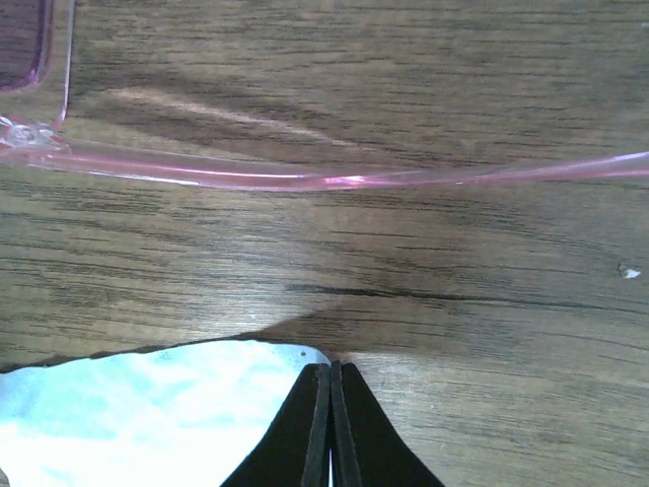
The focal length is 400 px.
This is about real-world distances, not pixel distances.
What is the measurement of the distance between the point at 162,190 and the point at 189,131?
0.017m

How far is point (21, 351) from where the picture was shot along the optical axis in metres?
0.125

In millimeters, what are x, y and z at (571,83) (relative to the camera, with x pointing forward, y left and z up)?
(83, -52, 34)

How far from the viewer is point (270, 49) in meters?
0.090

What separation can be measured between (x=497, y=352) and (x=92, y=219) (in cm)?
11.4

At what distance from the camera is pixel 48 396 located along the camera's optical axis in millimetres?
129

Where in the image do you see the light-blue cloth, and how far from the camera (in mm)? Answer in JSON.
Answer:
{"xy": [152, 416], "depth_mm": 125}

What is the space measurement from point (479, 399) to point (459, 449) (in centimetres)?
1.8

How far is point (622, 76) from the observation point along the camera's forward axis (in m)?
0.081

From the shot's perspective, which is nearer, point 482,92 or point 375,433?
point 375,433

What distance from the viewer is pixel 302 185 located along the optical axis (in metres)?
0.097

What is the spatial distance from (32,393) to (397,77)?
0.148 m

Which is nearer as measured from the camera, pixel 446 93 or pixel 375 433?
pixel 375 433

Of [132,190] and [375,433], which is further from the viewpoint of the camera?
[132,190]

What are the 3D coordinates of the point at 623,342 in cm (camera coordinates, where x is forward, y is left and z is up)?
(9.6, -7.3, -2.4)

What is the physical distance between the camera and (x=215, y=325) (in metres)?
0.112

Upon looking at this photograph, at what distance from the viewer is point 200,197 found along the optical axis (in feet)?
0.335

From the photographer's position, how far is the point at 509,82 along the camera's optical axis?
0.084m

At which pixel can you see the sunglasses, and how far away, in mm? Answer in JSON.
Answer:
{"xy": [304, 181], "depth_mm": 97}
